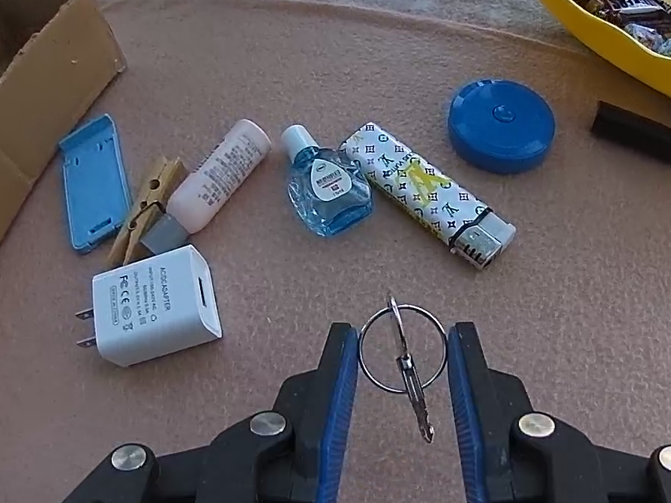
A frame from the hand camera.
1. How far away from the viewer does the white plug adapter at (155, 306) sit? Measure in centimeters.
14.9
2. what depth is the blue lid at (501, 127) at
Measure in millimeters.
200
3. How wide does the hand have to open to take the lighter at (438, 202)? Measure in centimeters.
2.2
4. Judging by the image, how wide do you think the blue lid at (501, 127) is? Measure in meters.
0.048
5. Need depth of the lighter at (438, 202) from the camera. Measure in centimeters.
18.4
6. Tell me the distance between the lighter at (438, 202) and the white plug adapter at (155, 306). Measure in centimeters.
11.6
